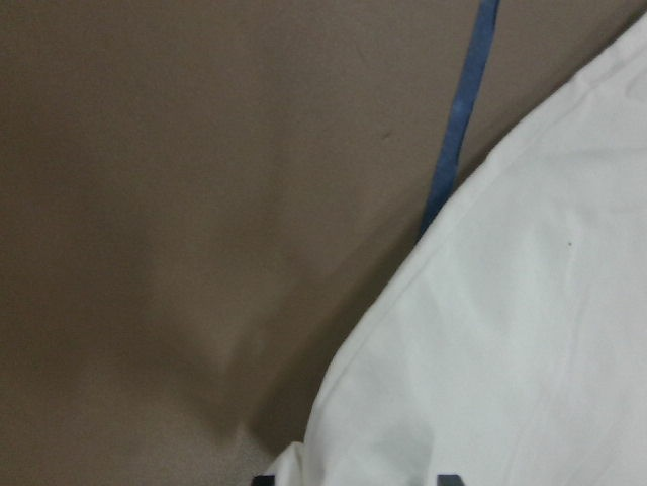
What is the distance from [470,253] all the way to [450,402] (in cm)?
6.1

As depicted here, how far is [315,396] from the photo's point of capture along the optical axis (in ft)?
0.58

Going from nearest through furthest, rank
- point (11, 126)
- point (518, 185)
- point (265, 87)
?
point (11, 126)
point (265, 87)
point (518, 185)

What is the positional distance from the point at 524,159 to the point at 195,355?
0.490 ft

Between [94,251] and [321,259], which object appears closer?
[94,251]

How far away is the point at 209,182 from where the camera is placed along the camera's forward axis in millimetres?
154

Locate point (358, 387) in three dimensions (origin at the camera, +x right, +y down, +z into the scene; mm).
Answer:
(12, 51, 171)

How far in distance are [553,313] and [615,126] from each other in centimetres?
8.8

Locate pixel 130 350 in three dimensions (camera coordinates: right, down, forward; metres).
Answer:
(-0.062, 0.034, 0.152)

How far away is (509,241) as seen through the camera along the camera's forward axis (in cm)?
19.5

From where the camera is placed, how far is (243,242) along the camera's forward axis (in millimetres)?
160

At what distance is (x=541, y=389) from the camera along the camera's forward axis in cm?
21.1

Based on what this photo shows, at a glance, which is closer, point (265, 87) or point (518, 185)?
point (265, 87)

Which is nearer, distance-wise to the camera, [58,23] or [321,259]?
[58,23]

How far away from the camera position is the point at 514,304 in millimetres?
199

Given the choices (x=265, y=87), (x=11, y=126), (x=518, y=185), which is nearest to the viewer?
(x=11, y=126)

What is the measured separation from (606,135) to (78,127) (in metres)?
0.21

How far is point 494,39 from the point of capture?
0.18 meters

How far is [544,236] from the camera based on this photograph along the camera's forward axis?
0.664 ft

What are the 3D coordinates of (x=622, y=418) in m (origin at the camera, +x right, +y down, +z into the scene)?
(0.151, 0.087, 0.236)

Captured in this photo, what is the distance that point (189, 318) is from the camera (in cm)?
15.7

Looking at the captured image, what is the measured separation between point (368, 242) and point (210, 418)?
0.08m

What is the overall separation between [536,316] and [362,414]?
91 mm
